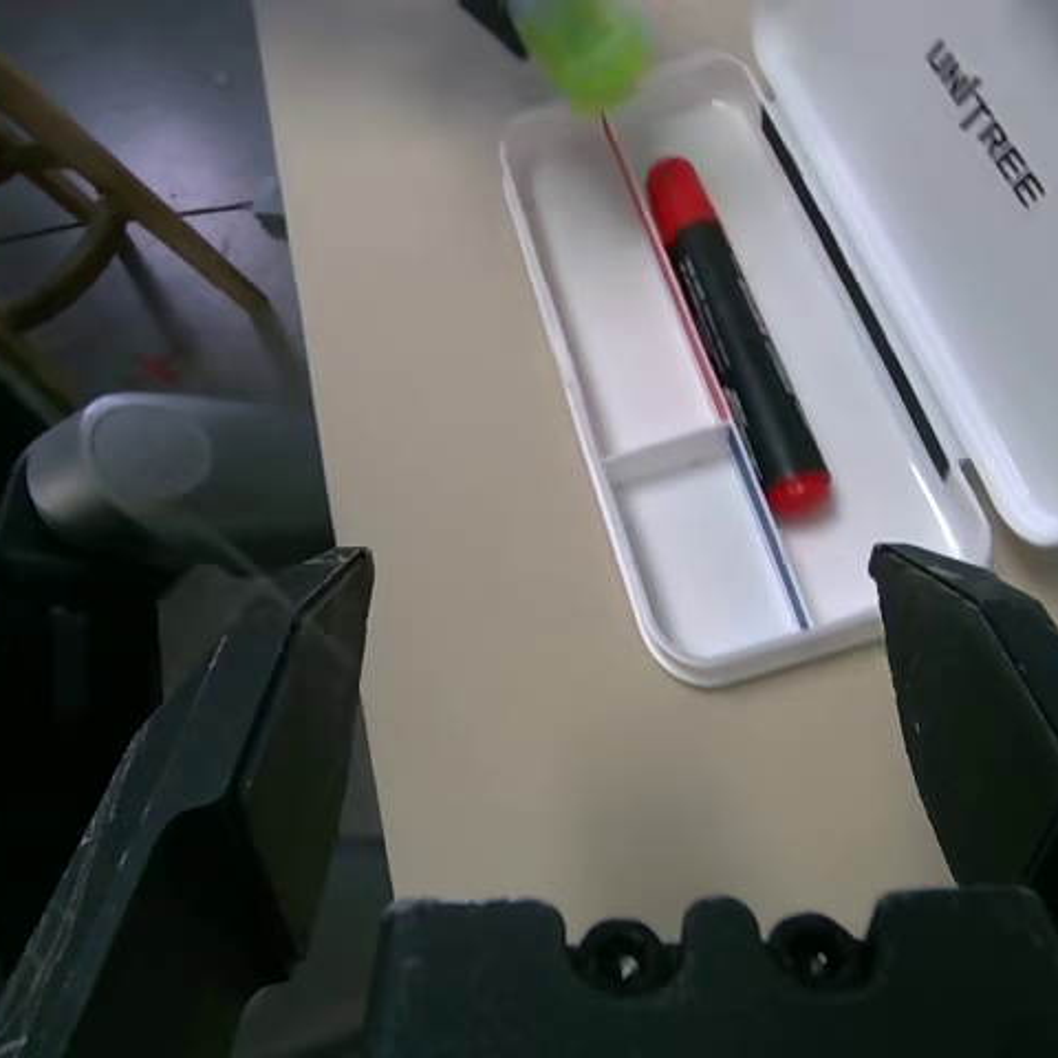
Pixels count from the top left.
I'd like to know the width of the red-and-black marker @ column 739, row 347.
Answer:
1.7 centimetres.
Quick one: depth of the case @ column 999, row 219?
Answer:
20.0 centimetres.
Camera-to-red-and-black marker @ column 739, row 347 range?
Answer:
23.5 centimetres.
